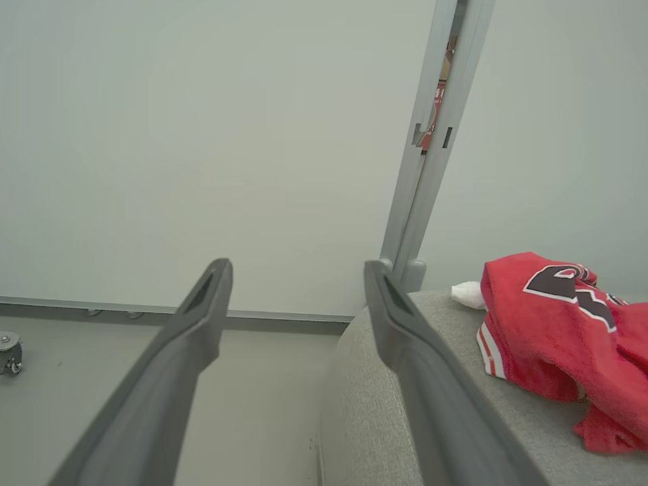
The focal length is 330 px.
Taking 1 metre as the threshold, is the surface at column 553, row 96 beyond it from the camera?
No.
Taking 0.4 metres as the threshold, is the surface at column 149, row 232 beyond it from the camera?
Yes.
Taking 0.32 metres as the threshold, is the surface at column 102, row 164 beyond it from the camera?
Yes.
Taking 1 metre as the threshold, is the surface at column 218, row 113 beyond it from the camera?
No.
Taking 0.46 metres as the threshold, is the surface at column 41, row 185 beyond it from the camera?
Yes.
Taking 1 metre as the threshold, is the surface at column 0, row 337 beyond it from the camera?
No.
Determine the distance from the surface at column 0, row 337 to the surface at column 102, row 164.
~0.44 metres.
